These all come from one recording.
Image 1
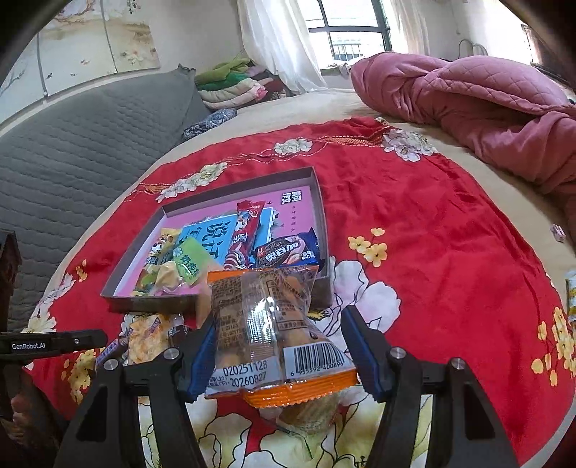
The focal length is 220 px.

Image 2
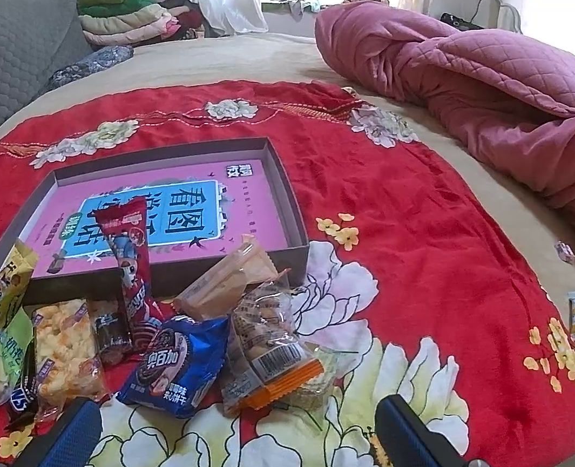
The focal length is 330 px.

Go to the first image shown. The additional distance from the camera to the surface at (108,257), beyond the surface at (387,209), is 9.0 cm.
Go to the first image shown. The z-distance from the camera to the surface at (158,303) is 20.1 cm.
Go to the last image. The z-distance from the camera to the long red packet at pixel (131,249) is 19.9 cm.
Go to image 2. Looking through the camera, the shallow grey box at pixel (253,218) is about 32.4 cm away.
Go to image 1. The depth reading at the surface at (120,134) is 70.1 cm.
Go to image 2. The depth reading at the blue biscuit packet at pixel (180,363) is 15.8 cm.
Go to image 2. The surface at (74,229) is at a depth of 30.7 cm.
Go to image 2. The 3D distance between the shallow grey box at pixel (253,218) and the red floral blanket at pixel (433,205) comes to 22.2 cm.
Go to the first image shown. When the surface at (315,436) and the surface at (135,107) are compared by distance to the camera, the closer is the surface at (315,436).
